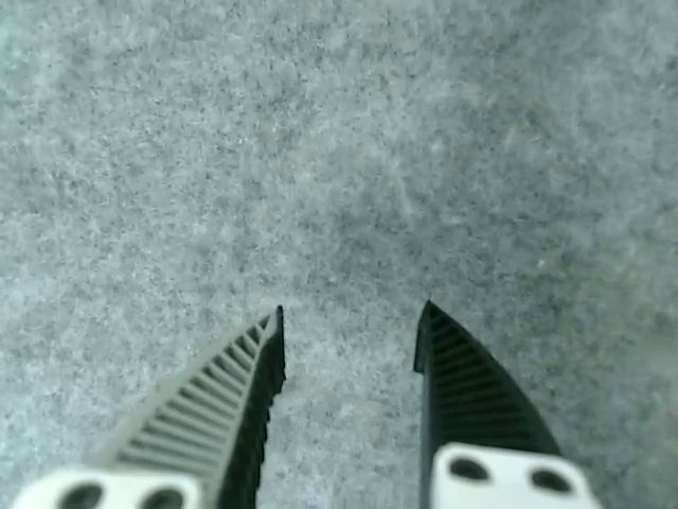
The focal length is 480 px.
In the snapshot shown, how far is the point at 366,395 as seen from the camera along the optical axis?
15.4cm

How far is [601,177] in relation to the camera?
0.476 ft

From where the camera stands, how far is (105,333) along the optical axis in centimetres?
15.6

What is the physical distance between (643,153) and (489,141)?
46 millimetres

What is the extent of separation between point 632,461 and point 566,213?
0.08 meters

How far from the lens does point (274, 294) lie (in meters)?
0.15

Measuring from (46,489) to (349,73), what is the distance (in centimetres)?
12.7

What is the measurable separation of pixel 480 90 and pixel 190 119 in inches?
3.51

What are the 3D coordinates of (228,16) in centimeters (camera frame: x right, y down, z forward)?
(-3.3, -7.3, 14.6)

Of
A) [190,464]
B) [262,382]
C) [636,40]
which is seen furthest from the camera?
[636,40]

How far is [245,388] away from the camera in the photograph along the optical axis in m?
0.10

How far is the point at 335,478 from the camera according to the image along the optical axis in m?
0.16

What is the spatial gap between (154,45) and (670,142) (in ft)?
0.52

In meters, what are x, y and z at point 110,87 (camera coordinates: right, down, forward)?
(-0.070, -0.053, 0.149)

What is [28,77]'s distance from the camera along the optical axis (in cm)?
15.0

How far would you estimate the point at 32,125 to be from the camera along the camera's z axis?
0.15 m

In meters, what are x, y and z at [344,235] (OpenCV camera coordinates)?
(0.002, -0.007, 0.150)

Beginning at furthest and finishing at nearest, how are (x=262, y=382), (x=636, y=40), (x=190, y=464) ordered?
(x=636, y=40) > (x=262, y=382) > (x=190, y=464)

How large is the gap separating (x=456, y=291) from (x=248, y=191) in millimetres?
72

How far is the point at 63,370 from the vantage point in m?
0.16

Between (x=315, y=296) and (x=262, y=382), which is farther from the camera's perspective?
(x=315, y=296)

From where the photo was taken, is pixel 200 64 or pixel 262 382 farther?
pixel 200 64
